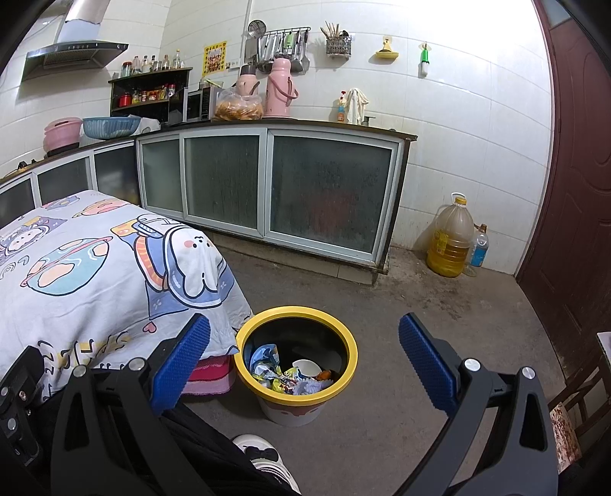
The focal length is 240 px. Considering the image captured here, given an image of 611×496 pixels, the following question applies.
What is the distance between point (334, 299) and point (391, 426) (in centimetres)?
63.0

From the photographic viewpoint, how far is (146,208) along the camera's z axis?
4.926 feet

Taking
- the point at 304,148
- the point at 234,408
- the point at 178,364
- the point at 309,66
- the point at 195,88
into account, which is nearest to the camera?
the point at 178,364

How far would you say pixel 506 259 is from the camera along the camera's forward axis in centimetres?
128.7

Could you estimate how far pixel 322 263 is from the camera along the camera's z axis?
1198 mm

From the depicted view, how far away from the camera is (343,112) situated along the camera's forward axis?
1218 millimetres

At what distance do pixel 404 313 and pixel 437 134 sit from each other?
1.10 m

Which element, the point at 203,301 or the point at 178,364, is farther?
the point at 203,301

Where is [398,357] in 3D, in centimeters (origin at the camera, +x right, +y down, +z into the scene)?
(34.6, 40.8, 76.5)

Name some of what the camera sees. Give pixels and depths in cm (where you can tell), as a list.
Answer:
- oil jug (451, 240): 120.4 cm
- worktop (76, 275)
- concrete floor (440, 332): 86.8 cm
- yellow-rimmed bin (345, 341): 50.4 cm

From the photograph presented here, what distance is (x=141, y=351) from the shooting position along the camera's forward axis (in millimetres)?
270

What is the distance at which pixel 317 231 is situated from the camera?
1149mm

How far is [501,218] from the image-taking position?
120.9 centimetres

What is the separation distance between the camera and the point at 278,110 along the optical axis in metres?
1.19

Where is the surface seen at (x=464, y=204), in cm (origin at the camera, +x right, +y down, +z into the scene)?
(94.0, -26.3, 114.4)

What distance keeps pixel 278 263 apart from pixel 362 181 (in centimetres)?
63.2

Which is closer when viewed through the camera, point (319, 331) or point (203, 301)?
point (203, 301)

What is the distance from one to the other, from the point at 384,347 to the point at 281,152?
94.6 cm
